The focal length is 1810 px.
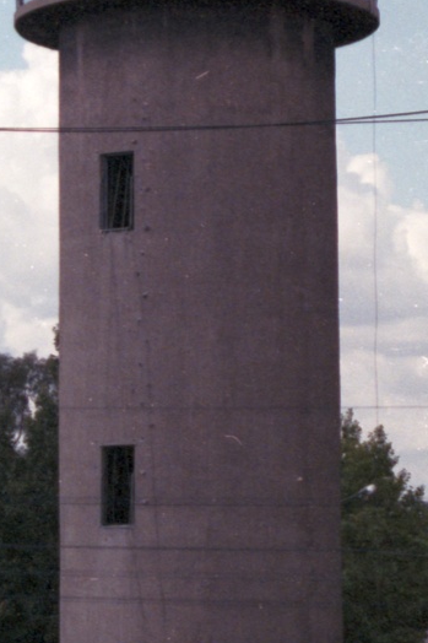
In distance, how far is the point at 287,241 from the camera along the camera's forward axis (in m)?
27.6

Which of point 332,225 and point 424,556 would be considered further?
point 424,556

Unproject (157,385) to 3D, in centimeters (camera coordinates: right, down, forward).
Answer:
(-84, 96, 2708)

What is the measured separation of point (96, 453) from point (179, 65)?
6.06 meters

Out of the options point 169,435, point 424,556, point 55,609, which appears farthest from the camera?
point 424,556

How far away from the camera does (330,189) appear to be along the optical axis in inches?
1124

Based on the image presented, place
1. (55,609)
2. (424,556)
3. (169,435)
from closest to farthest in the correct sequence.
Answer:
(169,435) → (55,609) → (424,556)

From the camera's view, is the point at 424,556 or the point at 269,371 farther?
the point at 424,556

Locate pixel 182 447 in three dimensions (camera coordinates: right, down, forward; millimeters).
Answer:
(-474, 1866, 26958)

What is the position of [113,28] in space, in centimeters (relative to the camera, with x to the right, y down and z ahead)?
(-157, -456, 2799)

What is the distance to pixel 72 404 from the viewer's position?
28.3 m

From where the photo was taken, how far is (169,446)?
27.0m

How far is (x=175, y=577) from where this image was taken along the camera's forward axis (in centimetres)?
2677

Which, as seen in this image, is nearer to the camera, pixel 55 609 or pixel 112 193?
pixel 112 193

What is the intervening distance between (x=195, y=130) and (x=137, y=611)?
7.27m

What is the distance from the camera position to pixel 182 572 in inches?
1053

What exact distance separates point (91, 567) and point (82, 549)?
317mm

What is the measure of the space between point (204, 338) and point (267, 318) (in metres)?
1.06

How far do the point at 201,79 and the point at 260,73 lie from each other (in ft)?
3.16

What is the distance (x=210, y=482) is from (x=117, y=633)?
2.76m

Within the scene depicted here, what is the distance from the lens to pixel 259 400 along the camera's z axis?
2709 cm

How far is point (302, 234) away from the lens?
27.9m

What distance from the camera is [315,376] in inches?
1095
